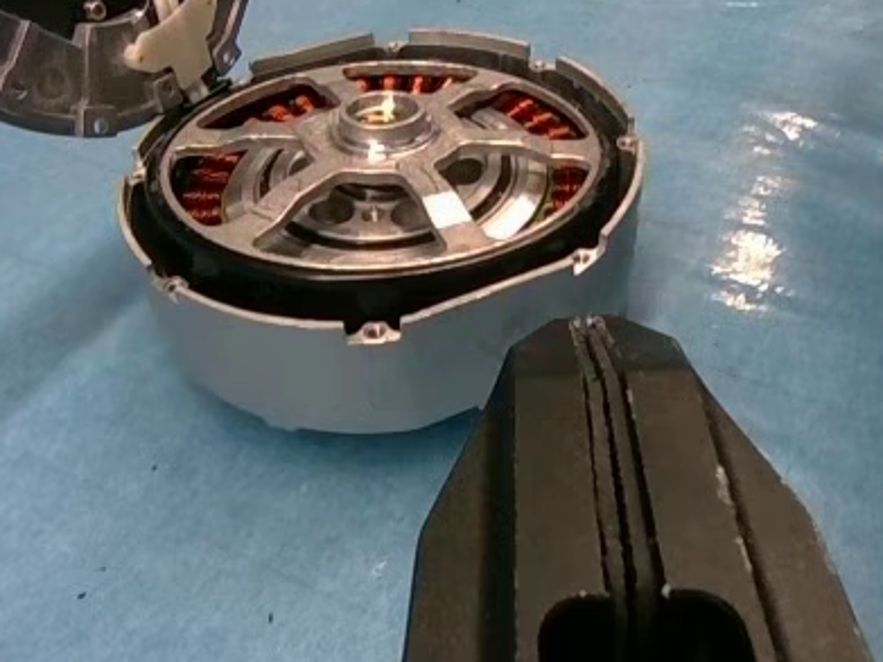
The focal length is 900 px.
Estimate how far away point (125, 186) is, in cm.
16.4
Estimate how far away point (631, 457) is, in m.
0.07
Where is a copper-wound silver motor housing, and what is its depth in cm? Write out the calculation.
Location: (373, 215)
Edges: (157, 311), (635, 138)
Span in the image = √((635 - 157)² + (311 - 138)²) = 508 px
Real span ≈ 9.0 cm
Depth = focal length × real span / span in the image = 900 × 9.0 / 508 = 15.9 cm
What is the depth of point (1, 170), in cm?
22.1
